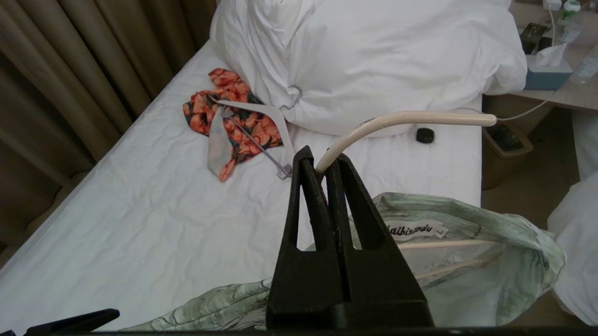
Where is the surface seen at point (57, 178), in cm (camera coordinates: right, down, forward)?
(-130.1, 5.4, 159.4)

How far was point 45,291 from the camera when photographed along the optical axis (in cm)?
74.4

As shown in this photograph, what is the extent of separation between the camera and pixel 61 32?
1.337 meters

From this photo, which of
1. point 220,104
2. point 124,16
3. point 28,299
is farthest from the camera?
point 124,16

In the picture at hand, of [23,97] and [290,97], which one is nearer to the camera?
[290,97]

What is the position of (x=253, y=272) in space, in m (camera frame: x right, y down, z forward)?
(-0.117, 0.264, 0.763)

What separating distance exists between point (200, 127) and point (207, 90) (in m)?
0.157

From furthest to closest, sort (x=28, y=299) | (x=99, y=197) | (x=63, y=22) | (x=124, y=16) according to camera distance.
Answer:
1. (x=124, y=16)
2. (x=63, y=22)
3. (x=99, y=197)
4. (x=28, y=299)

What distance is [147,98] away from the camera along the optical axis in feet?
5.789

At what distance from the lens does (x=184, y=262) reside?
2.570 ft

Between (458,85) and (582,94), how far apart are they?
73.2 centimetres

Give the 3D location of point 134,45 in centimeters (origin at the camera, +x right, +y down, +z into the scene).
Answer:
(-92.2, -69.0, 166.5)

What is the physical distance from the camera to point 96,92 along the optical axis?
1.538 metres

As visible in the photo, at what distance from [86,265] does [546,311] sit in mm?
1616

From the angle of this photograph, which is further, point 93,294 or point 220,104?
point 220,104

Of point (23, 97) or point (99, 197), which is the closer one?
point (99, 197)

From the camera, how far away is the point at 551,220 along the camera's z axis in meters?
1.012

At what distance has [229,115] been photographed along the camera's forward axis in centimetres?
106.0

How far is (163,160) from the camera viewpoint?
0.990 m

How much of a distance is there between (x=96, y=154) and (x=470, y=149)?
179.6cm

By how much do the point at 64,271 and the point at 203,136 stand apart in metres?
0.545

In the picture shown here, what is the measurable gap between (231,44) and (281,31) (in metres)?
0.287

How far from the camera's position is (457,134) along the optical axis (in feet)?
3.336
